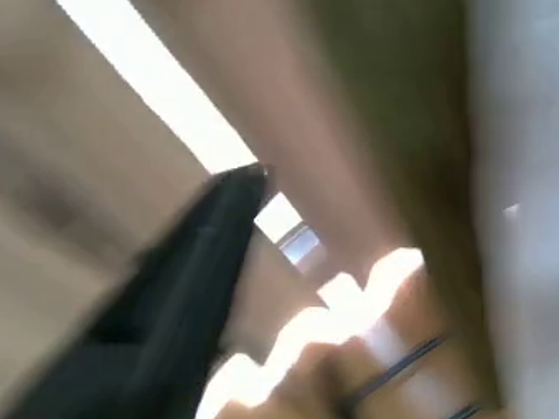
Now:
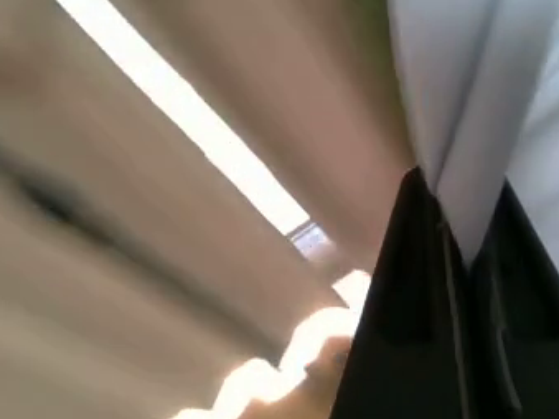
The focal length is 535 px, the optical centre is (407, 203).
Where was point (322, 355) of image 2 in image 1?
[301, 360]
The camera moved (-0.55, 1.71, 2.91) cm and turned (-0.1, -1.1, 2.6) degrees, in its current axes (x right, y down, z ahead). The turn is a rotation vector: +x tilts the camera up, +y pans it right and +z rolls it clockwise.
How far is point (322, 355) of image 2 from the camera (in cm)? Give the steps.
In image 1: (301, 360)
Lens distortion: small
Without the rotation = (301, 360) rotated by (0.1, 1.1, -2.6) degrees = (319, 363)
Disparity in y = 363 − 355 = 8 px, too small to triangulate
Depth ≈ 105.9 cm
